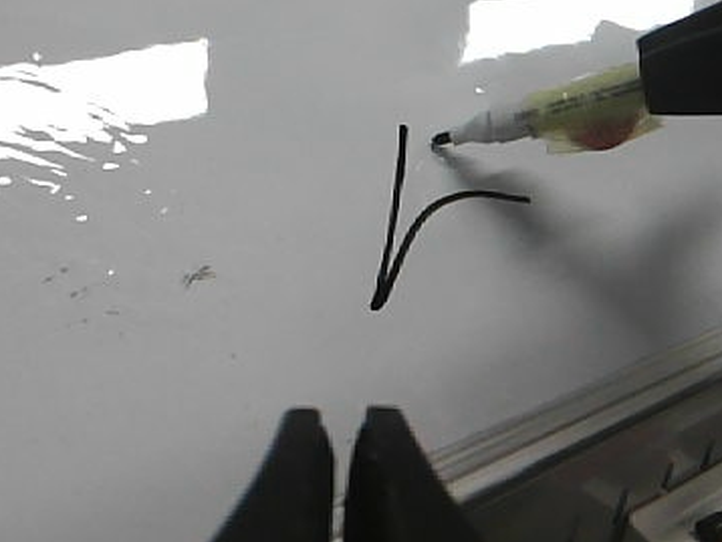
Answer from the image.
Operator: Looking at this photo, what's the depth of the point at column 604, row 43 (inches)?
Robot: 17.9 in
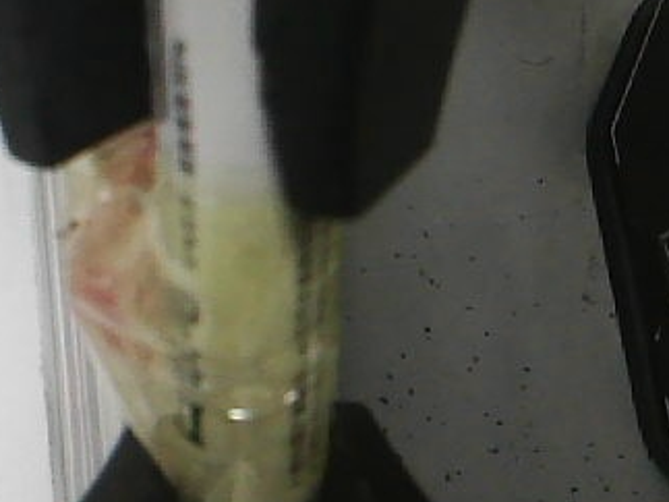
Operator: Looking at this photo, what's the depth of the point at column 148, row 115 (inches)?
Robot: 3.4 in
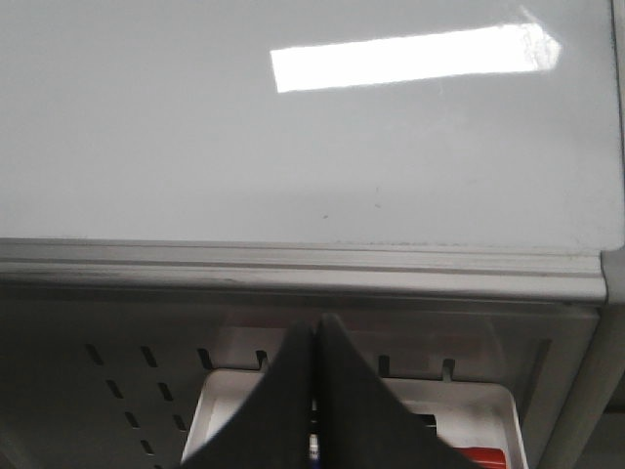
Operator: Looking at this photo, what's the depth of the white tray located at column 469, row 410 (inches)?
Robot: 12.4 in
